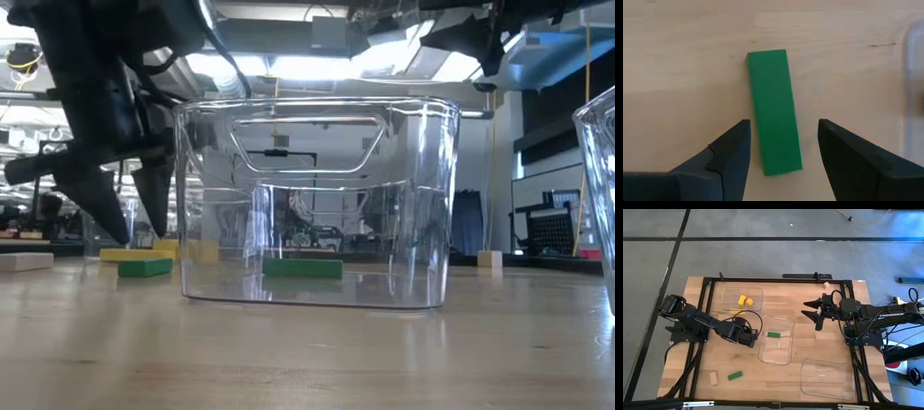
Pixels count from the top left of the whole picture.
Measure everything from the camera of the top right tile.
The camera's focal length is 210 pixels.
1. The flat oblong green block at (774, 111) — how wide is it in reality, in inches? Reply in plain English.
Around 0.9 inches across.
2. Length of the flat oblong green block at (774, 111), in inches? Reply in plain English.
Looks like 2.8 inches.
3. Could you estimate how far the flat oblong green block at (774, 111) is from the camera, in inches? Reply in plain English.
4.6 inches or so.
